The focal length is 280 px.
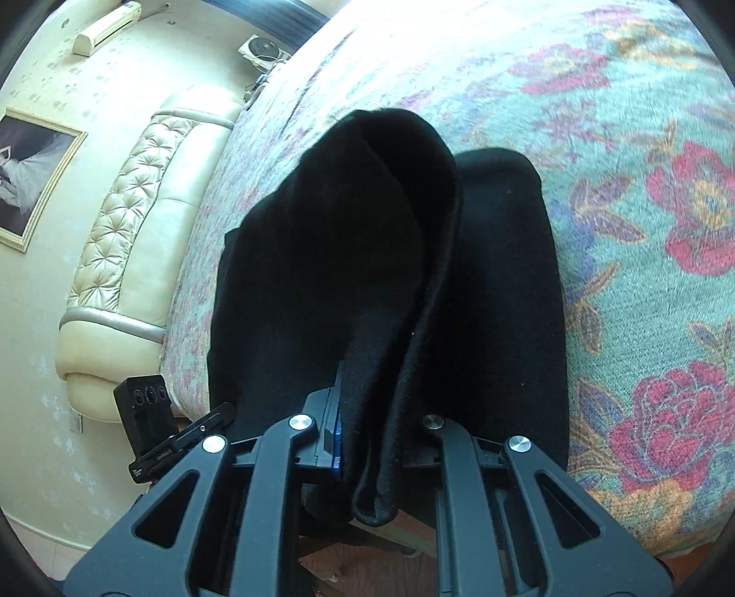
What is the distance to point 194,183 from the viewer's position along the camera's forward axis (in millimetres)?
1143

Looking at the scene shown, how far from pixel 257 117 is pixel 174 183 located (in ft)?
1.907

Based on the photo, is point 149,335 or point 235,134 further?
point 235,134

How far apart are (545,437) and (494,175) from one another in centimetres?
13.3

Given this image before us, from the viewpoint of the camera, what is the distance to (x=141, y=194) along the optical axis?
1.005m

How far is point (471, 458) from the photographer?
6.1 centimetres

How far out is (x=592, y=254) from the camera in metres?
0.100

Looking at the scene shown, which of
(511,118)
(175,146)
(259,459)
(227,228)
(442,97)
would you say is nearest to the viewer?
(259,459)

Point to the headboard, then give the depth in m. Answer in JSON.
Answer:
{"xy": [133, 221], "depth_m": 0.971}

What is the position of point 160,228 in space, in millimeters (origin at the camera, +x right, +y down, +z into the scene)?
(-996, -345, 1029)

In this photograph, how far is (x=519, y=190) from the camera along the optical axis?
0.402ft

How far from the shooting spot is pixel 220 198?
2.766 ft

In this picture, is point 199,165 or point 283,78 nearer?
point 283,78

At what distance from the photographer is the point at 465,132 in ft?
0.553

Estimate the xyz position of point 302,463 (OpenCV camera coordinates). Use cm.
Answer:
(-1.8, 4.4, 6.5)

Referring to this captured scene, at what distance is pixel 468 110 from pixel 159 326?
4.230 feet

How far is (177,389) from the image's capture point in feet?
2.214

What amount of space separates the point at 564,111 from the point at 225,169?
4.157 feet
